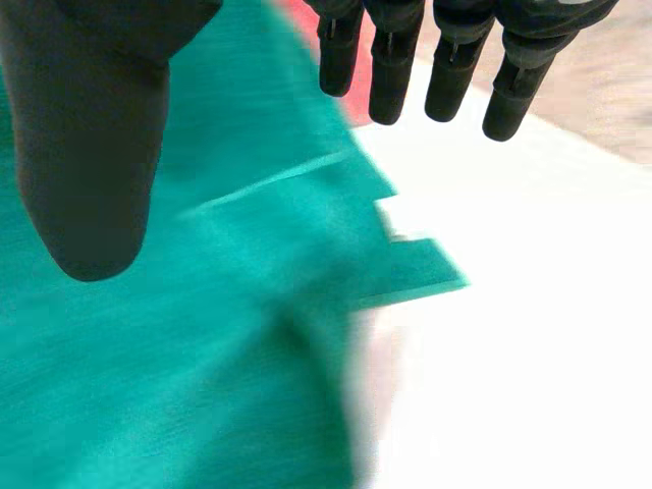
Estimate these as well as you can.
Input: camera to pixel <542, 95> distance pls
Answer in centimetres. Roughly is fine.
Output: 61
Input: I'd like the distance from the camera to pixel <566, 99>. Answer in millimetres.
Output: 597
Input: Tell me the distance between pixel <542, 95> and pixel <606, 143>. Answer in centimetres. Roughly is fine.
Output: 12
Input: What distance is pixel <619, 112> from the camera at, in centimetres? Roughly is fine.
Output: 56
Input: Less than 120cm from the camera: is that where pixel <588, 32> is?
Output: Yes
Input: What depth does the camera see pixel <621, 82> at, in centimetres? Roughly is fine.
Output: 55
